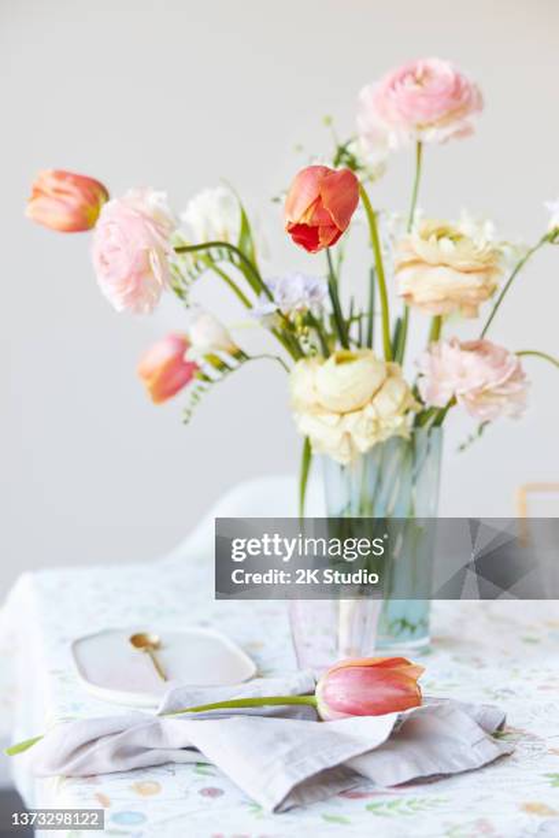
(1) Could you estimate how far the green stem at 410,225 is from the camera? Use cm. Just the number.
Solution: 123.6
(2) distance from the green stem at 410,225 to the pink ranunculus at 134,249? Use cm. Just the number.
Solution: 23.5
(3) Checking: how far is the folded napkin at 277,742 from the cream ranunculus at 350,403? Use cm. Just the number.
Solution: 28.3
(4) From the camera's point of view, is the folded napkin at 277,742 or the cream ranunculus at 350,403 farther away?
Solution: cream ranunculus
